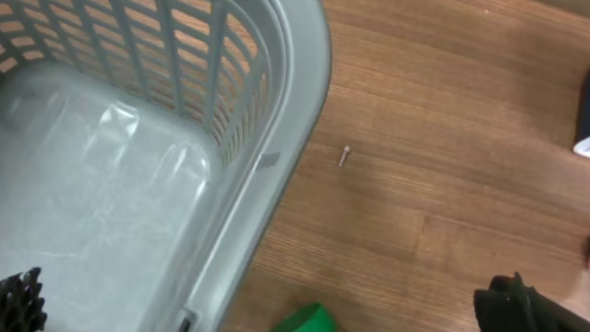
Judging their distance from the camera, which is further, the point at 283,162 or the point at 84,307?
the point at 84,307

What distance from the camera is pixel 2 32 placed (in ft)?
1.152

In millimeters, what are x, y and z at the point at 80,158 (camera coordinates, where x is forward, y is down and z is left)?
(408, -7, 201)

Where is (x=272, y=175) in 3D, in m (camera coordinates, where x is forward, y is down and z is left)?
(0.172, 0.003, 0.009)

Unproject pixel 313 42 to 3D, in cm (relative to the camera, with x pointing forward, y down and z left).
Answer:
(18.7, -5.1, -0.7)

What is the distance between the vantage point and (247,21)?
220mm

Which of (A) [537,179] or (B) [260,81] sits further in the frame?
(A) [537,179]

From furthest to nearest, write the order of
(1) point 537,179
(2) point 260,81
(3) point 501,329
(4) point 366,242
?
(1) point 537,179
(4) point 366,242
(2) point 260,81
(3) point 501,329

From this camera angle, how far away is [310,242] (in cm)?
45.2

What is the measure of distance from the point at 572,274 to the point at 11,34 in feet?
1.898

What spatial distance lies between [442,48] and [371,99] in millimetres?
104

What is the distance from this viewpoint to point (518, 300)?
0.285 ft

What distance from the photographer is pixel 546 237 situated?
0.488m

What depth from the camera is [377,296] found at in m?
0.453

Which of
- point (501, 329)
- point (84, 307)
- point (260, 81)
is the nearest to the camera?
point (501, 329)

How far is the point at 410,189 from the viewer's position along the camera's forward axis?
47.6 centimetres

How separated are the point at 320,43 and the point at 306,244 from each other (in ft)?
0.963

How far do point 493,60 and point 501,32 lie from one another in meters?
0.037

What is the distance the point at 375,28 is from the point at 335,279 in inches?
10.71

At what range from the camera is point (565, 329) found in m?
0.075

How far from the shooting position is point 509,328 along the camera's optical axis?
0.090 meters

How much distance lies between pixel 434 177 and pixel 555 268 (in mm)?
151

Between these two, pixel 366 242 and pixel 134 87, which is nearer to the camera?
pixel 134 87
